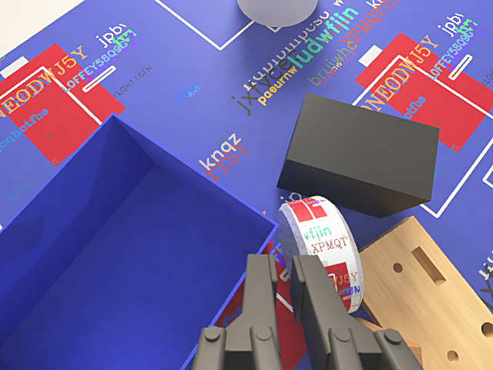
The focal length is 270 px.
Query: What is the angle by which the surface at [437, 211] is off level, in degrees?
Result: 0
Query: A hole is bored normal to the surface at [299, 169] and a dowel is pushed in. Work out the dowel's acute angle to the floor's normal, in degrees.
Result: 90
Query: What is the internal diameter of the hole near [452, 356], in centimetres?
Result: 0.9
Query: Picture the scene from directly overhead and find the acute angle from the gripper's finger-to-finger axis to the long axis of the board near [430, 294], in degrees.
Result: 58
